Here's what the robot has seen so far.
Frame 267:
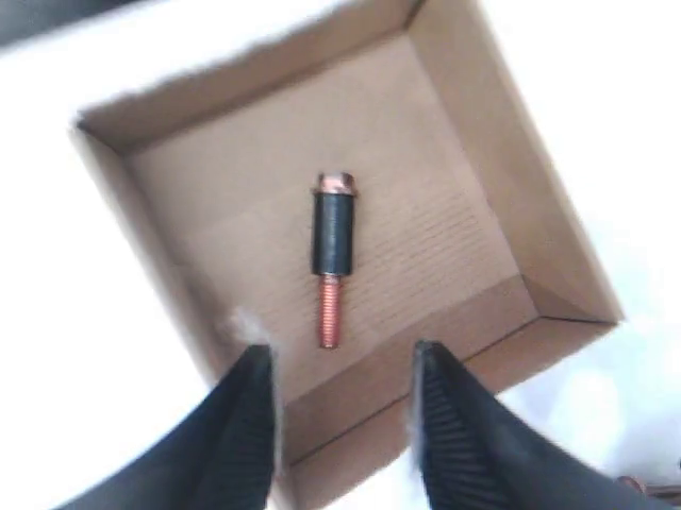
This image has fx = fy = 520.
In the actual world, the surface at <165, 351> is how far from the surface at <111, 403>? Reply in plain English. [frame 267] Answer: About 1.4 inches, straight-line.
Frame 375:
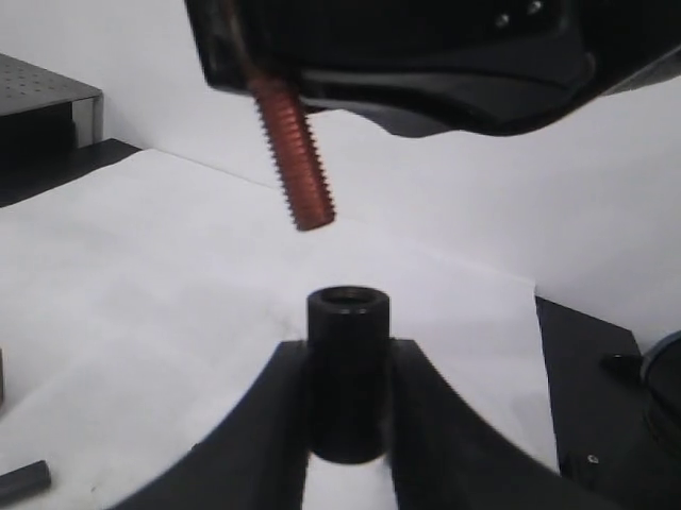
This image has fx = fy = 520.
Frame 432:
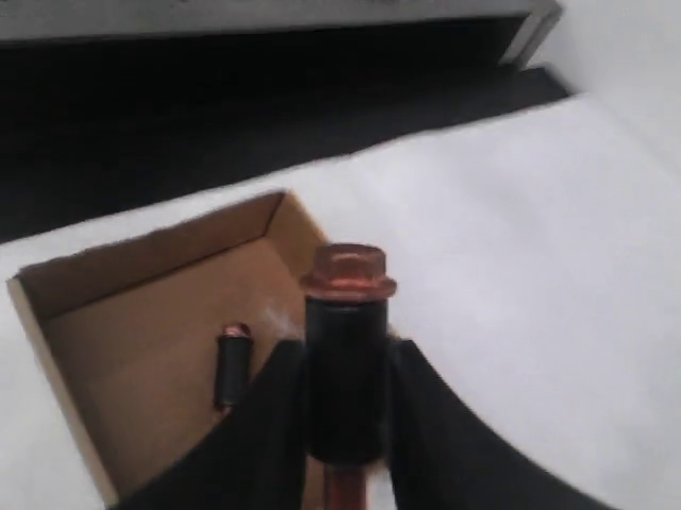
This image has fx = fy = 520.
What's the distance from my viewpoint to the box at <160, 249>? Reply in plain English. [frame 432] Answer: Maybe 11.3 inches.
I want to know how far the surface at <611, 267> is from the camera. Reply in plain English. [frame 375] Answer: 23.3 inches from the camera.
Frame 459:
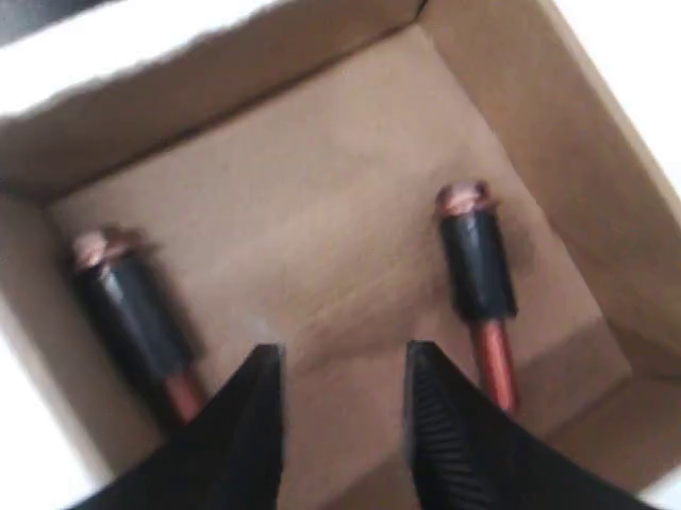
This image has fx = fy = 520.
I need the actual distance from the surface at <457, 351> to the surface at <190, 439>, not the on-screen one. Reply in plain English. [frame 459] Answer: About 4.5 inches apart.
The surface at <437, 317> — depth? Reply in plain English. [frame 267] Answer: Roughly 11.1 inches.
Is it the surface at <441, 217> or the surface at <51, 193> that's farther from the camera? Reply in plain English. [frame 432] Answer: The surface at <441, 217> is further away.
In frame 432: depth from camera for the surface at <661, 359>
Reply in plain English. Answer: It's 15.3 inches away.
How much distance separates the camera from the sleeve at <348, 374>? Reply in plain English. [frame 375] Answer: 4.1 inches or so.
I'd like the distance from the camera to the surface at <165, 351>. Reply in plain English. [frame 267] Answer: Estimated at 10.3 inches.
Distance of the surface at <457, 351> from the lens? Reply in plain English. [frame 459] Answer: It's 6.9 inches away.
